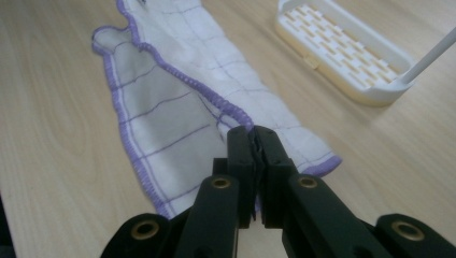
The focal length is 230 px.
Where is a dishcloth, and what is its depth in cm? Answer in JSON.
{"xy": [176, 108], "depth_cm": 21.0}
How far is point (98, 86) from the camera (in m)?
0.23
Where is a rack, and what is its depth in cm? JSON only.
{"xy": [350, 53], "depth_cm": 24.8}
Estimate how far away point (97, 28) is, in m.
0.27
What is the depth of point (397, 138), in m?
0.21
